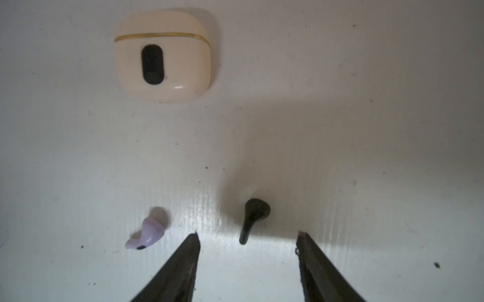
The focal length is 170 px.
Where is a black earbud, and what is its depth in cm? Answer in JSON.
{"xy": [252, 217], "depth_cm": 11.1}
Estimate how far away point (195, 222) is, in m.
0.120
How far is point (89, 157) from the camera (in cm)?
11.6
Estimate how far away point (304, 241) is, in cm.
8.5
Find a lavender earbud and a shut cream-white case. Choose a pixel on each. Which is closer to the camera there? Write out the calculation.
Lavender earbud: pixel (148, 229), depth ≈ 11.0 cm
Shut cream-white case: pixel (161, 55), depth ≈ 8.8 cm
Compare the depths: 8.8 < 11.0
Answer: shut cream-white case
